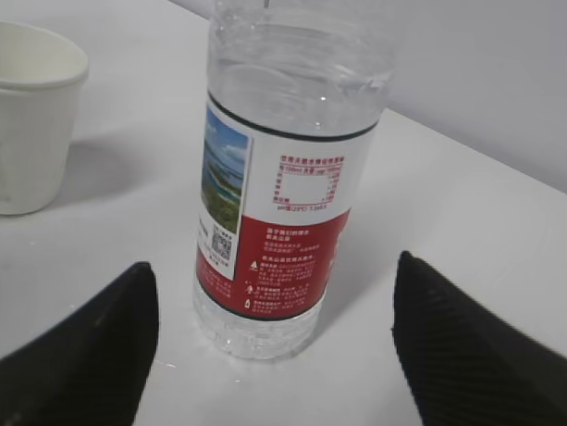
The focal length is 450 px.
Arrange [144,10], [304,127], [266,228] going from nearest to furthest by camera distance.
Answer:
[304,127], [266,228], [144,10]

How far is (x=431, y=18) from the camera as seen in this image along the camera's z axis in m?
0.412

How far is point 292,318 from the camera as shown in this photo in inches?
7.82

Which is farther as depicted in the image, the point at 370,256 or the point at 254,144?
the point at 370,256

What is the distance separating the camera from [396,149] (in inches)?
16.06

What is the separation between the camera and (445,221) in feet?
1.093

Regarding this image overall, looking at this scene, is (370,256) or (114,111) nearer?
(370,256)

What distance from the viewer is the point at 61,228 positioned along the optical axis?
0.268 metres

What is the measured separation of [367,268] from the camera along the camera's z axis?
28.3 centimetres

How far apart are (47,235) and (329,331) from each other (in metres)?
0.168

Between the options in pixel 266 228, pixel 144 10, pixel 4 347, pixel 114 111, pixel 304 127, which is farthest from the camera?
pixel 144 10

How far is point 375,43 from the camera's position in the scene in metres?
0.458

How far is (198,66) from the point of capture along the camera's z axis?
488mm

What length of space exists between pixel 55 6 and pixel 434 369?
2.083ft

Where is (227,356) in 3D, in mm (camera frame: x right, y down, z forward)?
(-27, 68, 220)

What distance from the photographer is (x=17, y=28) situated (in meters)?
0.254

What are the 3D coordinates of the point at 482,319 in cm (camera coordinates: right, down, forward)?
(3.8, 2.0, 8.9)

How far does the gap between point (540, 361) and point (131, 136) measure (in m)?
0.335

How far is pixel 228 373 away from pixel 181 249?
8.5 cm

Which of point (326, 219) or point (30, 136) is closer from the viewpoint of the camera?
point (326, 219)

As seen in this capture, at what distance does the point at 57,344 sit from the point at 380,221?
0.869 feet

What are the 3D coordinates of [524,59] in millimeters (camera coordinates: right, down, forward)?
(200, -127, 377)

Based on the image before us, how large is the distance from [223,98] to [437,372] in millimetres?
101
